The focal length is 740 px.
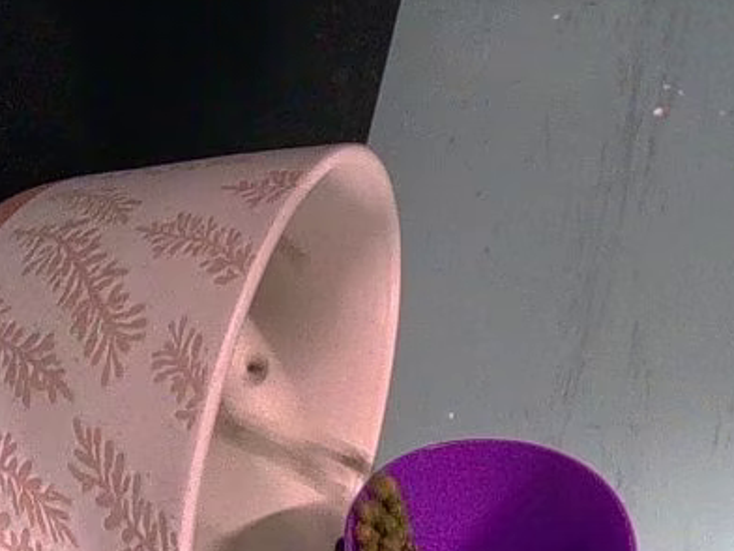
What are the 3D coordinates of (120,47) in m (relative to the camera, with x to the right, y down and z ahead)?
(-0.066, -0.062, 0.206)

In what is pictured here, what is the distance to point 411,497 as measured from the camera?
0.501 feet

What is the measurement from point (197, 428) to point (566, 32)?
713 millimetres

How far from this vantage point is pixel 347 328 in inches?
9.20

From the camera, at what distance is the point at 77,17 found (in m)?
0.187

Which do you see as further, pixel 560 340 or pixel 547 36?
pixel 547 36

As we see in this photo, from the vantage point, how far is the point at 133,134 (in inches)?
8.63

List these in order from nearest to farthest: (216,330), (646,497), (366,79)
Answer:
(216,330) < (366,79) < (646,497)

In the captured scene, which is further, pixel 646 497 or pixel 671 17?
pixel 671 17

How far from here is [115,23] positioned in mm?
202

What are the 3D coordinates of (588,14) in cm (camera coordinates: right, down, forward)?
(22.6, -26.6, 73.7)

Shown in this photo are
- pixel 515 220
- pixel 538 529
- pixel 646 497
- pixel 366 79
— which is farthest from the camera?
pixel 515 220

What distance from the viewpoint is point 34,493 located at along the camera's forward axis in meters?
0.136

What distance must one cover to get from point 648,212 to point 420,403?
282 mm

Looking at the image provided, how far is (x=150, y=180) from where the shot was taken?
163 mm

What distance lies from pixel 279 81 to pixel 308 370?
0.133 m

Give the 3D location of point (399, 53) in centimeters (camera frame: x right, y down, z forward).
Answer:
(3.5, -23.1, 77.2)

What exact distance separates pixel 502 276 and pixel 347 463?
1.595 ft

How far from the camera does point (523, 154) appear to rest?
0.721 metres

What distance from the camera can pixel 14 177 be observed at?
178mm

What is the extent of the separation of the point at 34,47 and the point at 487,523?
148mm

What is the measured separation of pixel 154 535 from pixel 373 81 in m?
0.346

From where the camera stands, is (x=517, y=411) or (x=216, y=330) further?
(x=517, y=411)
